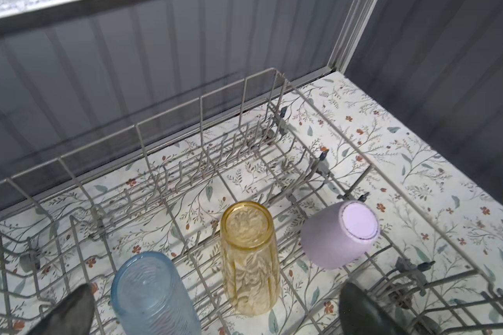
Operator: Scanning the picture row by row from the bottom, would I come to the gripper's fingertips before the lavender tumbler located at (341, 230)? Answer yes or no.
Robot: Yes.
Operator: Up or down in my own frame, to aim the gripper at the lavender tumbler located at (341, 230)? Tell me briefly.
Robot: Move the gripper down.
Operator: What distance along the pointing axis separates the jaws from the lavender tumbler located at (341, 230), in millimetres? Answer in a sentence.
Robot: Along the tool axis, the lavender tumbler located at (341, 230) sits beyond the tool tip by 183 millimetres.
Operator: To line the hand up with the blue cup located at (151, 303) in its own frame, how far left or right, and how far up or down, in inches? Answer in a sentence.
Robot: The gripper should go 2.3 inches to the left and 5.7 inches down.
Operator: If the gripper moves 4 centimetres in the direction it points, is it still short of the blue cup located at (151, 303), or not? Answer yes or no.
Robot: Yes
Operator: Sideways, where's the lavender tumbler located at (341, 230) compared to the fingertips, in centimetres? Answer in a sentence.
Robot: The side offset from the fingertips to the lavender tumbler located at (341, 230) works out to 15.6 centimetres to the right.
